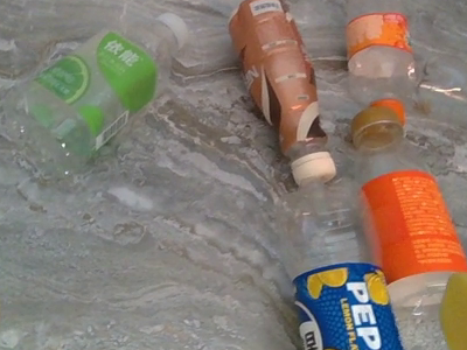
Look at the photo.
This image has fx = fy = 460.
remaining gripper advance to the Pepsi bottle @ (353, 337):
4 inches
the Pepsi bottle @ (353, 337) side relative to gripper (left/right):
right
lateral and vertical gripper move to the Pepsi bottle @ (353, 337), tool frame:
3 inches right and 5 inches down
